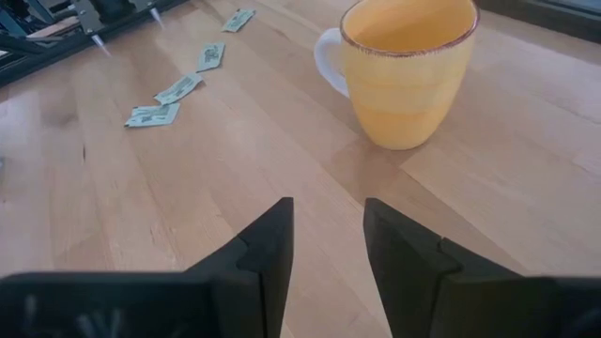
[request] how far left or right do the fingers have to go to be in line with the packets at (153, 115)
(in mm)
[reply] Estimate: 187 mm to the left.
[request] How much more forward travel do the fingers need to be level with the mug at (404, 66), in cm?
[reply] Approximately 9.6 cm.
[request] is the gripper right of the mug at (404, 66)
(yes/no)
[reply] no
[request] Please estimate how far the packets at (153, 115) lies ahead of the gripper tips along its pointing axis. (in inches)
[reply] Around 10.4 in to go.
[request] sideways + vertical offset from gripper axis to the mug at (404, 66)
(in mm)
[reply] Go 50 mm to the right and 49 mm up.
